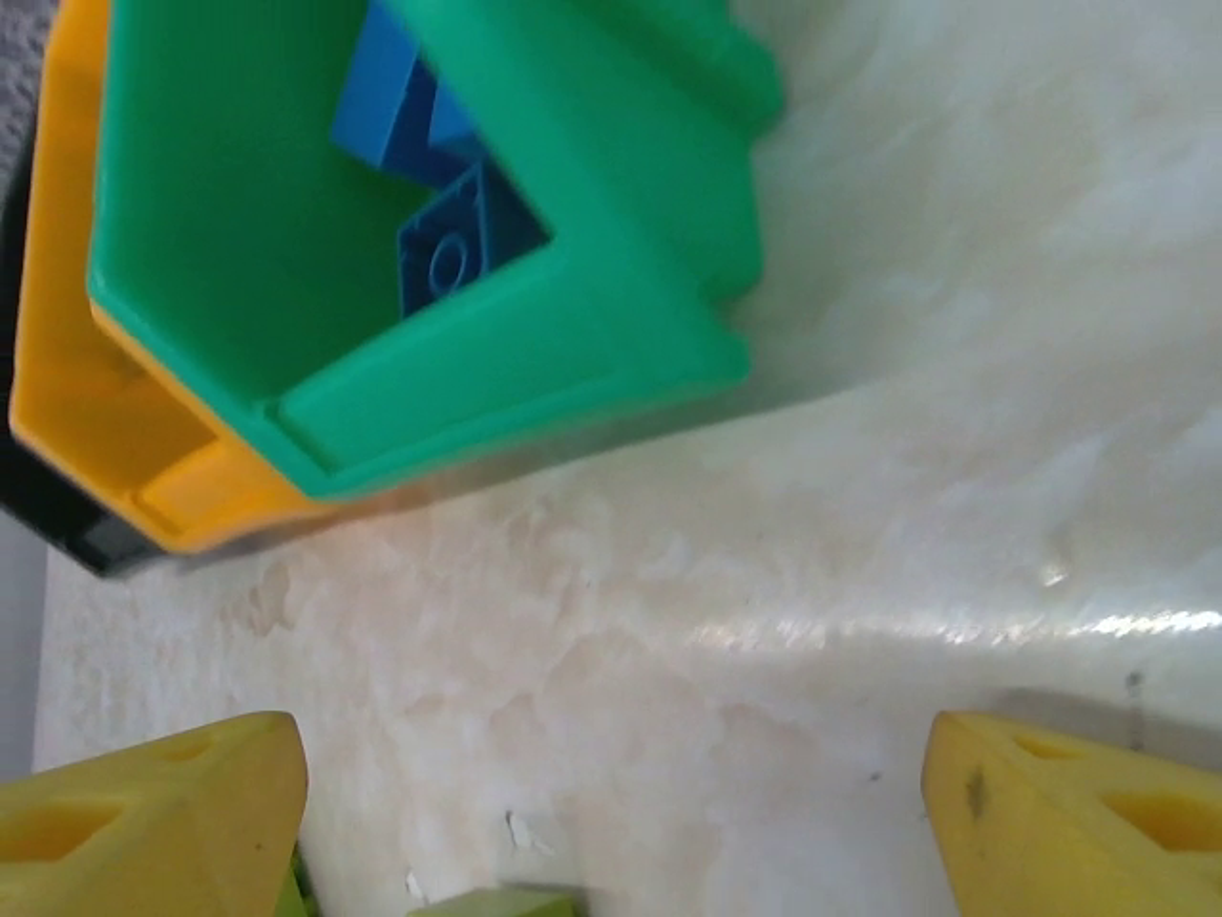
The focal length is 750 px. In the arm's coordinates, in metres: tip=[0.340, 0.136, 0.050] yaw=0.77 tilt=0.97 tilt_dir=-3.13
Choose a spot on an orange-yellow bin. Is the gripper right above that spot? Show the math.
Orange-yellow bin: at (128, 434)
Going straight down, the gripper lands at: (798, 712)
Error right in the image ≈ -0.222 m
Error up in the image ≈ 0.071 m
Image right, in the arm's axes = (cos(yaw), sin(yaw)) = (cos(0.77), sin(0.77)) = (0.718, 0.696)
Image up, in the arm's axes = (-sin(yaw), cos(yaw)) = (-0.696, 0.718)
Move = error right × image right + error up × image up = -0.222 × (0.718, 0.696) + 0.071 × (-0.696, 0.718) = (-0.209, -0.104) m
New position = tip + move = (0.340, 0.136) + (-0.209, -0.104) = (0.131, 0.032) m
Distance to move = √((-0.209)² + (-0.104)²) = 0.233 m
Lined up (within 0.02 m)? 0.233 ≥ 0.02, so no
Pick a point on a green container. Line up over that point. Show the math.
Green container: at (249, 262)
Going straight down, the gripper lands at: (798, 712)
Error right in the image ≈ -0.100 m
Error up in the image ≈ 0.092 m
Image right, in the arm's axes = (cos(yaw), sin(yaw)) = (cos(0.77), sin(0.77)) = (0.718, 0.696)
Image up, in the arm's axes = (-sin(yaw), cos(yaw)) = (-0.696, 0.718)
Move = error right × image right + error up × image up = -0.100 × (0.718, 0.696) + 0.092 × (-0.696, 0.718) = (-0.136, -0.004) m
New position = tip + move = (0.340, 0.136) + (-0.136, -0.004) = (0.204, 0.132) m
Distance to move = √((-0.136)² + (-0.004)²) = 0.136 m
Lined up before moving (within 0.02 m)? 0.136 ≥ 0.02, so no
